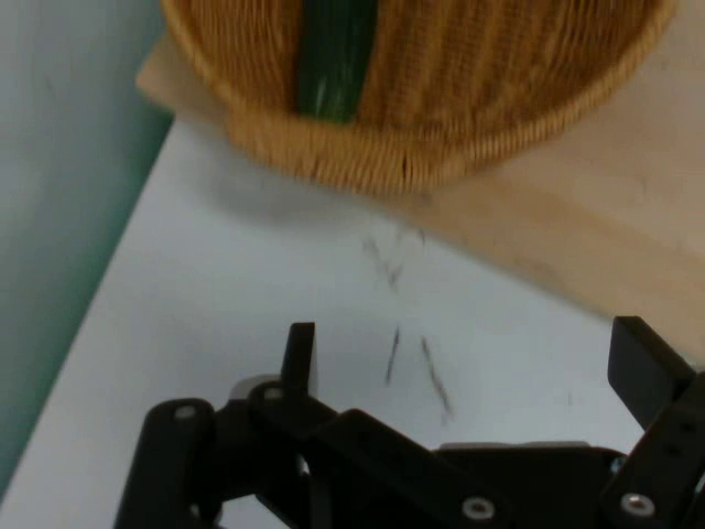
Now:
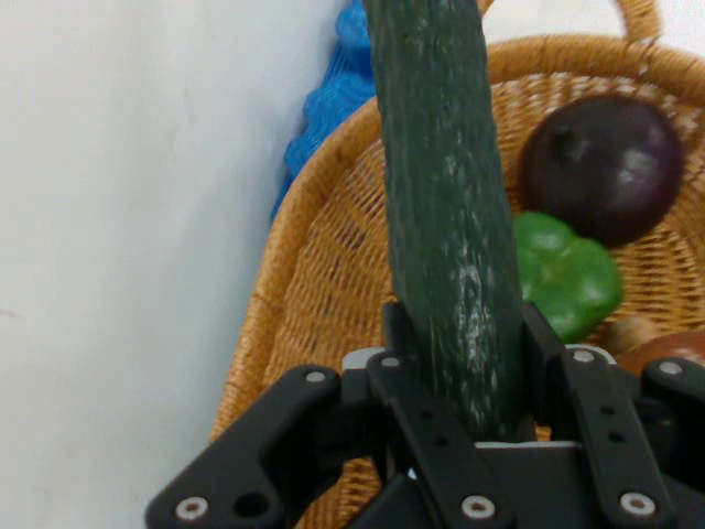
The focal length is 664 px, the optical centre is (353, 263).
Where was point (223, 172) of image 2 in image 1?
out of view
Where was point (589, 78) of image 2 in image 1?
out of view
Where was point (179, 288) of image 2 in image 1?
out of view
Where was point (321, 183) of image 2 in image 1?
out of view
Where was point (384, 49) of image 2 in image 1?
out of view
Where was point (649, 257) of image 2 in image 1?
out of view
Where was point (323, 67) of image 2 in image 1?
out of view
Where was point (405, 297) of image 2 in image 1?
moved
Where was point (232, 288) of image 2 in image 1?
out of view
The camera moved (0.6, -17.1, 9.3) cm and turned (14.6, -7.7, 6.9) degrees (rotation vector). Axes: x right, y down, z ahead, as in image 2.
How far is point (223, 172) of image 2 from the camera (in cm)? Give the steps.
In image 1: out of view, so can't triangulate
Depth ≈ 49.6 cm
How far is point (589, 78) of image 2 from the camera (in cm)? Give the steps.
In image 1: out of view, so can't triangulate
Depth ≈ 35.8 cm
